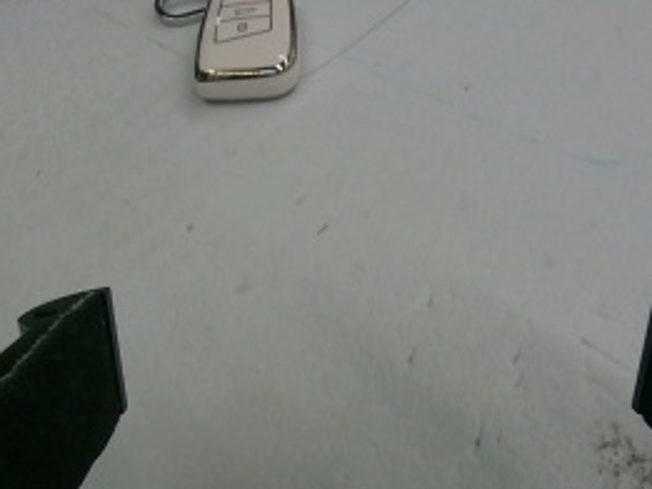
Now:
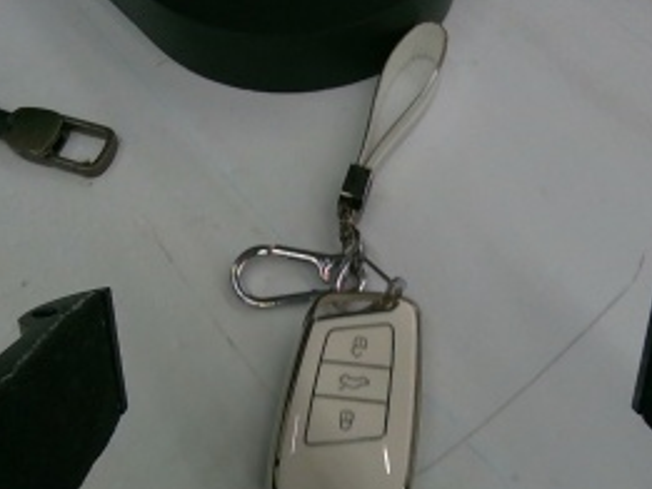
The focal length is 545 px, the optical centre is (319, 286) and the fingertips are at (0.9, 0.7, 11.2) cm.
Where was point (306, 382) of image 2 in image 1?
[211, 18]
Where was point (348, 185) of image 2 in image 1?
out of view
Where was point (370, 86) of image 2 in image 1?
out of view
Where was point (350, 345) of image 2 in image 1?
out of view
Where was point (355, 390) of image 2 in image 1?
[247, 14]
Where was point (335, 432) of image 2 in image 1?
[236, 33]
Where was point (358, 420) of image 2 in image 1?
[250, 26]
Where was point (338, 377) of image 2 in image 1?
[234, 11]
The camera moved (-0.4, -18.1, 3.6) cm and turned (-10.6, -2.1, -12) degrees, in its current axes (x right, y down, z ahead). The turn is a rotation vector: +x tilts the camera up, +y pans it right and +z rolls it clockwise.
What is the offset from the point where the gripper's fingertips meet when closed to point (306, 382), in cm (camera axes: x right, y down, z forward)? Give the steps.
Match in image 1: (211, 18)
Lens distortion: small
Without the rotation = (211, 18) rotated by (10.6, 2.1, 12) degrees = (296, -136)
Parallax in y = -136 - 382 = -518 px
Pixels from centre = -136 - 286 = -422 px
Depth = (focal length * move down - pixels from centre * move ahead) / parallax = (545 * (-18.1) - (-422) * 3.6) / (-518) = (-9864.5 - (-1519.2)) / (-518) = -8345.3 / (-518) = 16.1 cm
Right of the camera = (x - centre x) * depth / focal length = (306 - 319) * 16.1 / 545 = -0.4 cm
Down from the camera = (y - centre y) * depth / focal length = (382 - 286) * 16.1 / 545 = 2.8 cm
From the fingertips = (right, down, depth) - fingertips = (-0.4, 2.8, 16.1) - (0.9, 0.7, 11.2) = (-1.3, 2.1, 4.9) cm
Between the fingers? no
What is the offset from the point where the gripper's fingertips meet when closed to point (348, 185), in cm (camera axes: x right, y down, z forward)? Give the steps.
Match in image 1: out of view, so can't triangulate
Depth by eye ~ 19.3 cm
Right of the camera = (x - centre x) * depth / focal length = (348 - 319) * 19.3 / 545 = 1.0 cm
Down from the camera = (y - centre y) * depth / focal length = (185 - 286) * 19.3 / 545 = -3.6 cm
From the fingertips = (right, down, depth) - fingertips = (1.0, -3.6, 19.3) - (0.9, 0.7, 11.2) = (0.1, -4.3, 8.1) cm
Between the fingers? no
